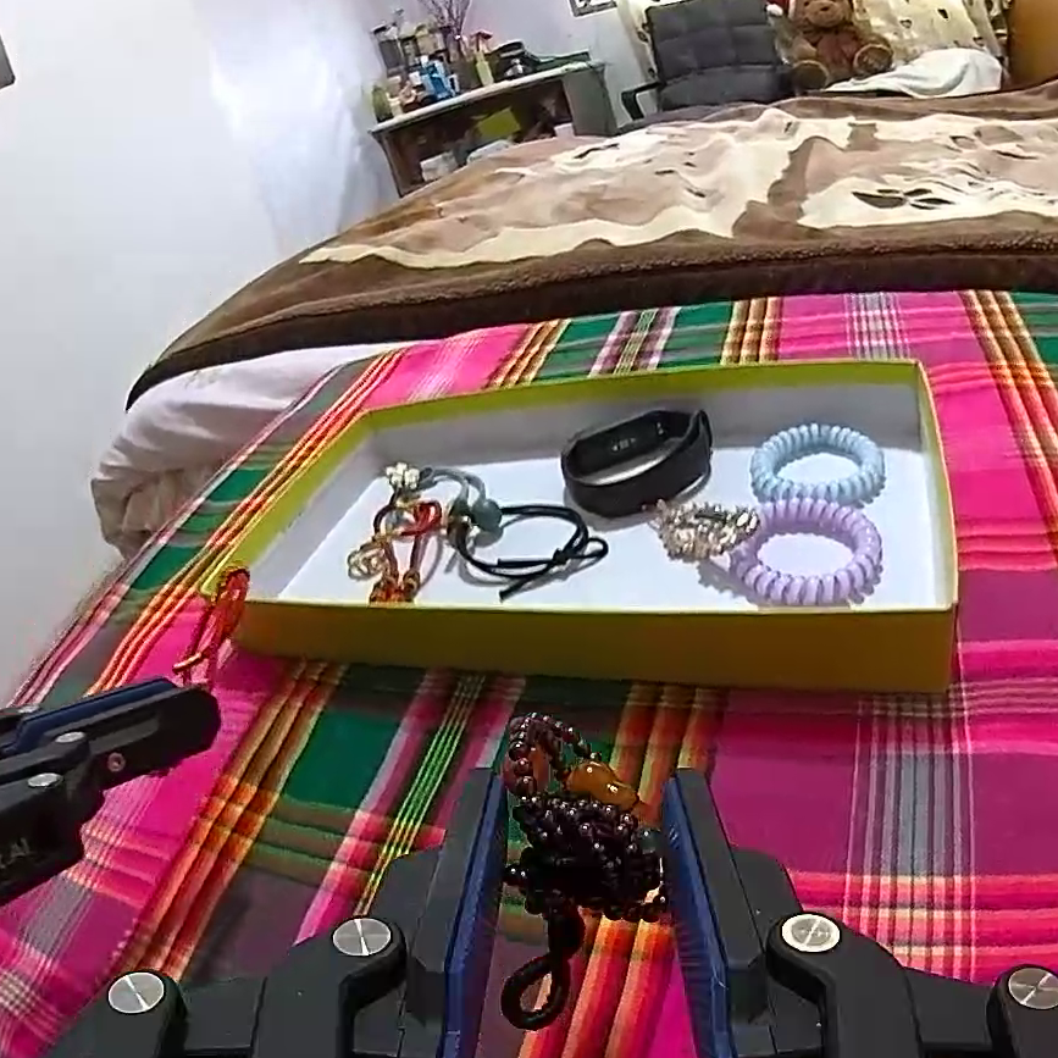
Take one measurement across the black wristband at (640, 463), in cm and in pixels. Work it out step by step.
Real span ≈ 6.2 cm
Opposite edges: (568, 488), (711, 440)
Span in pixels = √((711 − 568)² + (488 − 440)²) = 151 px
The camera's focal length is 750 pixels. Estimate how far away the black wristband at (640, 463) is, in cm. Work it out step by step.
Depth = focal length × real span / span in pixels = 750 × 6.2 / 151 = 30.8 cm
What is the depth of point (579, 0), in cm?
203.4
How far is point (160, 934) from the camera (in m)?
0.201
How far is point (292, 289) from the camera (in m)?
0.823
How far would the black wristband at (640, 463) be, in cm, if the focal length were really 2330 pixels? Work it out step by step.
Depth = focal length × real span / span in pixels = 2330 × 6.2 / 151 = 95.7 cm
